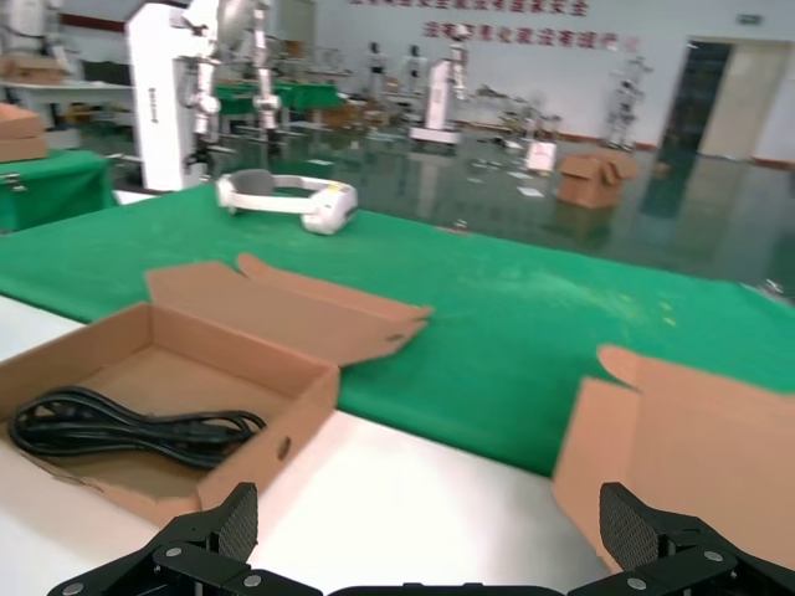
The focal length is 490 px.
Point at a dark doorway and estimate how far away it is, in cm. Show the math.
Position in the image: (702, 93)
Edge pixels: (679, 90), (716, 100)
Apparent size = sqrt((716 - 679)^2 + (100 - 90)^2) = 38 px
True size: about 39.2 cm
Distance from the camera = focal length * true size / apparent size = 490 * 39.2 / 38 = 505.5 cm
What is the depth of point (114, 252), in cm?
71.4
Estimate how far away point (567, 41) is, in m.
5.27
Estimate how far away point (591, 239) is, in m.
3.04
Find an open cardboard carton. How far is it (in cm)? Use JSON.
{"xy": [595, 178], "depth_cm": 335.2}
